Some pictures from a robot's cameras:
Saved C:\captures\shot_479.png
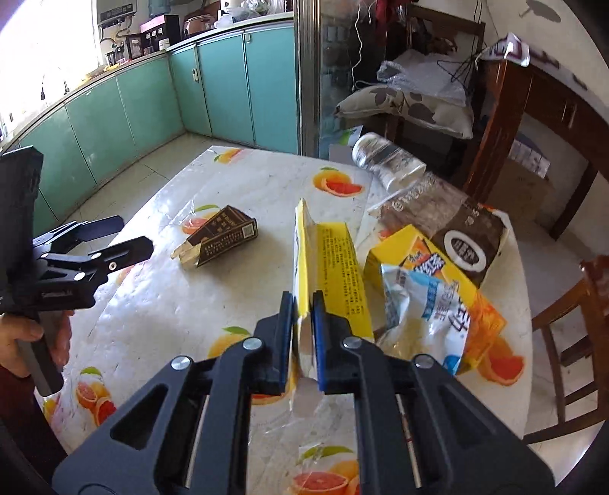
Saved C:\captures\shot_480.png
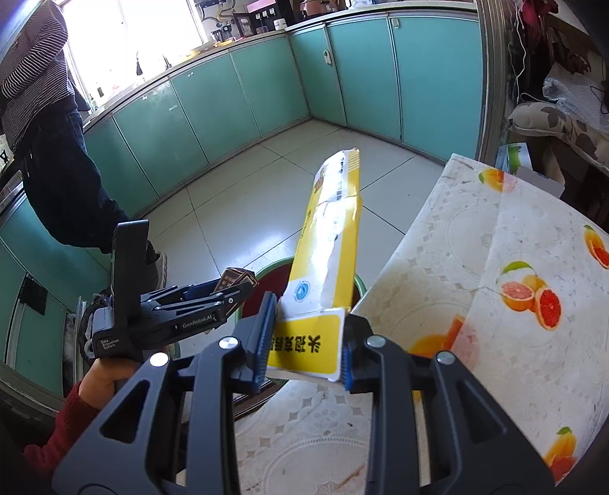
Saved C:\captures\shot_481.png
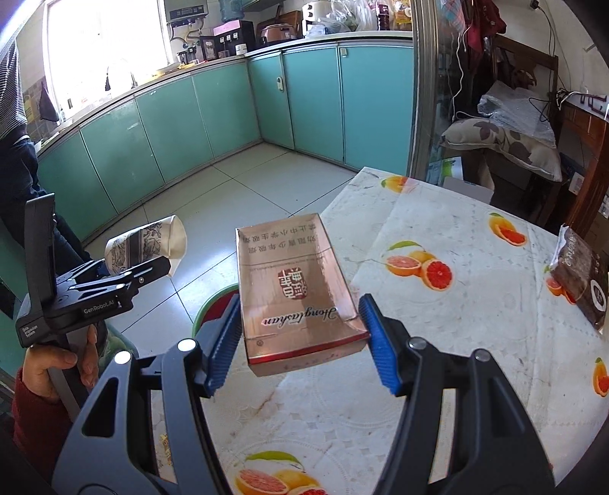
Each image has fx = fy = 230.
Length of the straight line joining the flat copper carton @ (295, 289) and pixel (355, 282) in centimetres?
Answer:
13.0
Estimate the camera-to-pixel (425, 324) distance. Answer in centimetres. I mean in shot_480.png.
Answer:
14.8
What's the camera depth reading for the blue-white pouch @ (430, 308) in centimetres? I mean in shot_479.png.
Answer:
13.4
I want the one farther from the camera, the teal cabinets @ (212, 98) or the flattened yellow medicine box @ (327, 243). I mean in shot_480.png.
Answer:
teal cabinets
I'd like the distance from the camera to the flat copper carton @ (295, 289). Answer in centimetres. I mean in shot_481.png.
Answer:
11.1
